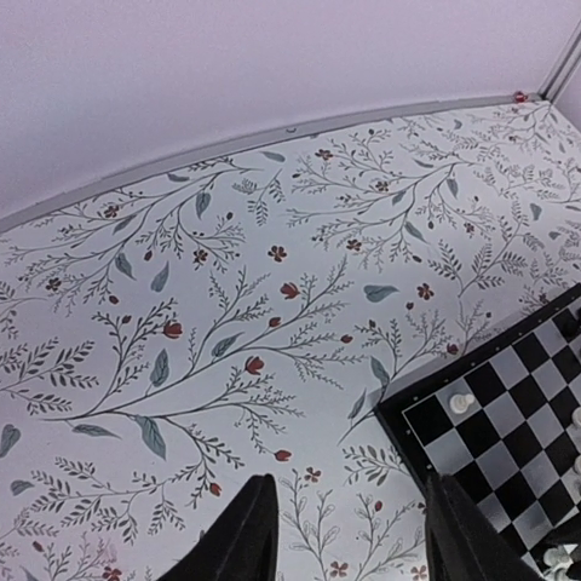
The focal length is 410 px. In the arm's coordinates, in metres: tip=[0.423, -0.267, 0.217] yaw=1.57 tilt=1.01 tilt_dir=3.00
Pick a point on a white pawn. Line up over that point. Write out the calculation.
White pawn: at (460, 402)
Where the gripper would land: (287, 503)
Offset right in the image ≈ 0.132 m
Offset up in the image ≈ 0.079 m
Image right, in the arm's axes = (cos(yaw), sin(yaw)) = (cos(1.57), sin(1.57)) = (0.001, 1.000)
Image up, in the arm's axes = (-sin(yaw), cos(yaw)) = (-1.000, 0.001)
Move = offset right × image right + offset up × image up = 0.132 × (0.001, 1.000) + 0.079 × (-1.000, 0.001) = (-0.079, 0.132) m
Target = tip + move = (0.423, -0.267) + (-0.079, 0.132) = (0.344, -0.135) m
Distance to move = √((-0.079)² + 0.132²) = 0.154 m
Lined up before the move (within 0.02 m)? 0.154 ≥ 0.02, so no
